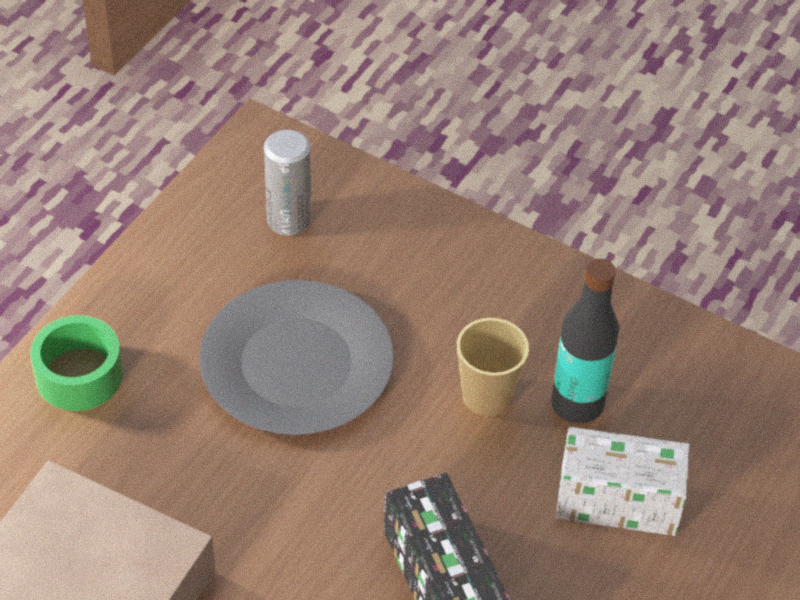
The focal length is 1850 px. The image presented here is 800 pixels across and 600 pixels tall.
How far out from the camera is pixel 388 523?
1923 millimetres

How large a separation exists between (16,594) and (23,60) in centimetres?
208.1

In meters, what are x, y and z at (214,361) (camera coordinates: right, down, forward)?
(-0.208, 0.069, 2.075)

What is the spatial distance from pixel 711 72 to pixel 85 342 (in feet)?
6.549

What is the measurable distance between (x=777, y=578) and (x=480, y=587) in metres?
0.333

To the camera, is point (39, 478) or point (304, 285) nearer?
point (39, 478)

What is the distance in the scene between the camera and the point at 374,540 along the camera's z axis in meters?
1.949

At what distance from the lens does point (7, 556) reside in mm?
1843

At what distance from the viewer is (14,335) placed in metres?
3.274

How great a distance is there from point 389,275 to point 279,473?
305 millimetres

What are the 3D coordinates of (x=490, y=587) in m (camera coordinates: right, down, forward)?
(0.090, 0.285, 1.828)

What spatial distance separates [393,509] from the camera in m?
1.883

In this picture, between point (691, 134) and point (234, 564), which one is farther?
point (691, 134)

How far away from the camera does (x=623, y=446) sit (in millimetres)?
1940

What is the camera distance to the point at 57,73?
12.109ft

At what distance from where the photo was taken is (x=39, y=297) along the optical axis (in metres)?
3.330

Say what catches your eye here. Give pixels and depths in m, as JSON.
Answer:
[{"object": "cup", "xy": [490, 356], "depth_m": 2.061}]

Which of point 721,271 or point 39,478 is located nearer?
point 39,478
